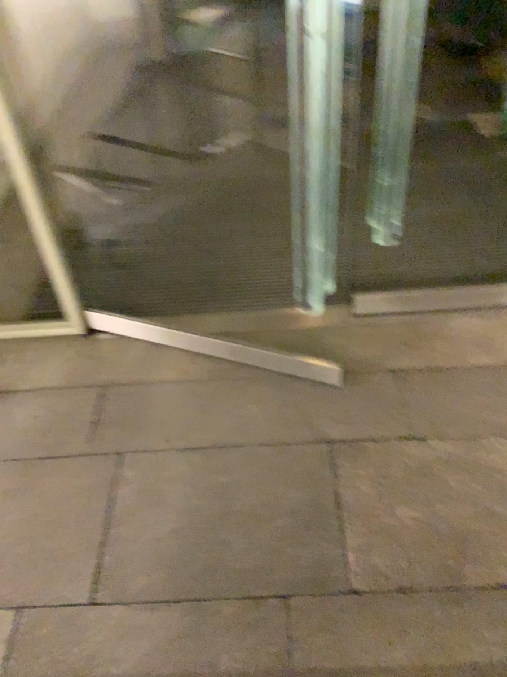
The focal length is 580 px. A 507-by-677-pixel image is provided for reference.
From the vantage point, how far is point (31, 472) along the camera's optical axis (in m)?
2.10

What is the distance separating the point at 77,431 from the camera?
2.24 metres

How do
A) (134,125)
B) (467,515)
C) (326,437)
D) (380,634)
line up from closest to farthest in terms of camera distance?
(380,634), (467,515), (326,437), (134,125)

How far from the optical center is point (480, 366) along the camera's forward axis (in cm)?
237

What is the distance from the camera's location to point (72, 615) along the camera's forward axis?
1.71 meters

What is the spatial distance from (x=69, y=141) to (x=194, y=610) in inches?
152

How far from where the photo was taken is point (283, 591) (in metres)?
1.72

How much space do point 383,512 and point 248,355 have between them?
0.85 metres

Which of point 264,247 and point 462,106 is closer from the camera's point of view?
point 264,247

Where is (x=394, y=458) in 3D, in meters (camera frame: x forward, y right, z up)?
(2.05, 0.50, -0.42)

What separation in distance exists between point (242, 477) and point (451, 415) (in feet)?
2.69

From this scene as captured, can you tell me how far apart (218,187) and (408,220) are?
48.0 inches

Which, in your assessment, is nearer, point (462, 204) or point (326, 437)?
point (326, 437)

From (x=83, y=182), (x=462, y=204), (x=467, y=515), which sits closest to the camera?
(x=467, y=515)

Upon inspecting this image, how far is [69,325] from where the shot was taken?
257cm

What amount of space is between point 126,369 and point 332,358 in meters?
0.88

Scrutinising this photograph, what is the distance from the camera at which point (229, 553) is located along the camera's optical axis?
5.99ft

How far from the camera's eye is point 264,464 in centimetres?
208

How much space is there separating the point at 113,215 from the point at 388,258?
5.56ft

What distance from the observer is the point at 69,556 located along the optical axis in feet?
6.07

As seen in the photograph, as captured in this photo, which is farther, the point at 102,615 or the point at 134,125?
the point at 134,125

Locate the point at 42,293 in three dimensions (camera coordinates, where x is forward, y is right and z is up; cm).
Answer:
(296, -108, 23)

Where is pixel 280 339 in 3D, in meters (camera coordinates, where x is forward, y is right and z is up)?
(2.56, 0.12, 0.00)
